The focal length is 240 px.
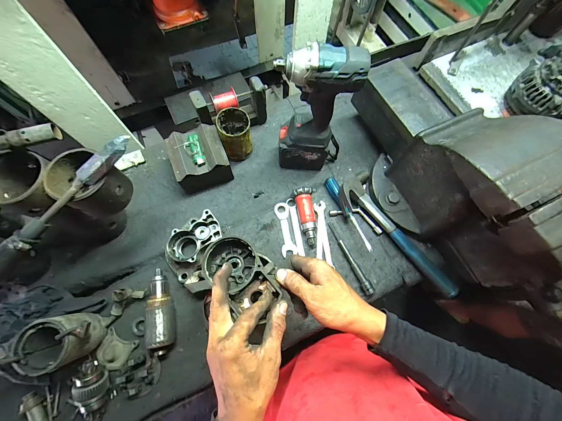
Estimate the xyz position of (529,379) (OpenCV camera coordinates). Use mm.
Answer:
(271, 185, 266)

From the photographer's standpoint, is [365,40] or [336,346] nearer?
[336,346]

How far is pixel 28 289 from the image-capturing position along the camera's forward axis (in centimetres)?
51.4

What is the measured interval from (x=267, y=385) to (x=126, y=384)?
1.259 ft

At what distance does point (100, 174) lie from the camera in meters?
0.35

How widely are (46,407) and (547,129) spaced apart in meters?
0.99

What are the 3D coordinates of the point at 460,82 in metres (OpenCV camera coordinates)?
(0.528, -0.378, 0.720)

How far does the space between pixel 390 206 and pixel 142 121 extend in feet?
3.57

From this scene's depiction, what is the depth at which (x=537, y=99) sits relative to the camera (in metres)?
0.61

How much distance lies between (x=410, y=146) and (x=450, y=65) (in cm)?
47.8

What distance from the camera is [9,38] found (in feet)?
1.45

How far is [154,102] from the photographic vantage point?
1.01m

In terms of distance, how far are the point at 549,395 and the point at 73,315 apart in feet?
2.31

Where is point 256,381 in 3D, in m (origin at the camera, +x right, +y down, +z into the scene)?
(-0.026, 0.182, 0.260)

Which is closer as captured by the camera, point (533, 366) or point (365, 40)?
point (365, 40)

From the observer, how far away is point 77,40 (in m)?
0.72

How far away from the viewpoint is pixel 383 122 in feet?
1.86

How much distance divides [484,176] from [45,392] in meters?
0.84

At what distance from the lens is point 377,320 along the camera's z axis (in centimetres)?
29.4

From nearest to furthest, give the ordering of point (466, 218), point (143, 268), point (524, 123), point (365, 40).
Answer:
1. point (524, 123)
2. point (466, 218)
3. point (143, 268)
4. point (365, 40)

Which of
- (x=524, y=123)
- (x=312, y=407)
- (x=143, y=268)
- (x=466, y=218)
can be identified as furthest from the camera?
(x=143, y=268)

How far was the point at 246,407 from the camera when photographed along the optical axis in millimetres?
253
